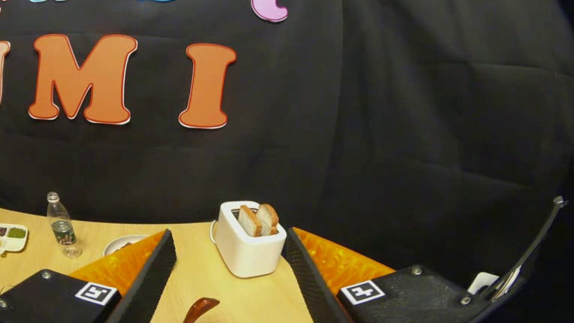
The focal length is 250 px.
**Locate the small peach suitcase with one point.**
not in view

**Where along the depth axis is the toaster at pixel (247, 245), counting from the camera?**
49.7 centimetres

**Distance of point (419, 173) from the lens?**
75.5 centimetres

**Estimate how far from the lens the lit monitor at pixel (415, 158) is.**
not visible

